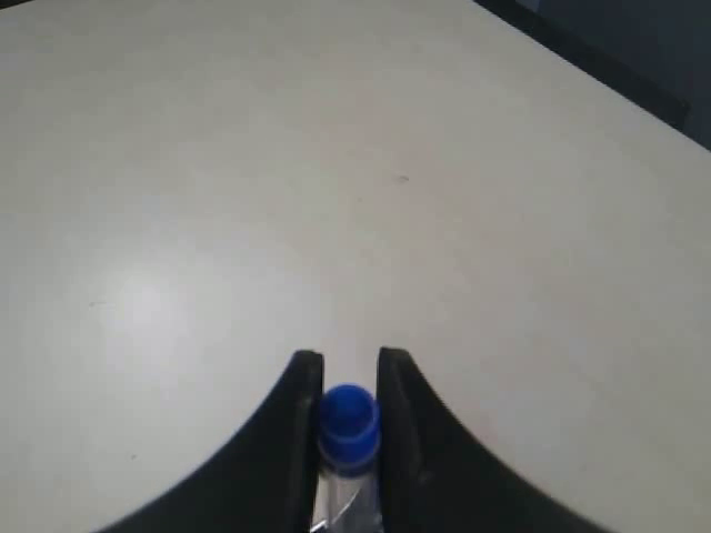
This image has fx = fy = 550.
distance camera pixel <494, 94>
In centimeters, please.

44.1

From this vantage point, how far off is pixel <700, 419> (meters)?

0.268

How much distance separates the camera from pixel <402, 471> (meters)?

0.083

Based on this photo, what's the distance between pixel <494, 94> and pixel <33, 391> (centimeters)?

37.6

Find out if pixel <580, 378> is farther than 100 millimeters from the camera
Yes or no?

yes

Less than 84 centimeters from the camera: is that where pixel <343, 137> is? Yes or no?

yes

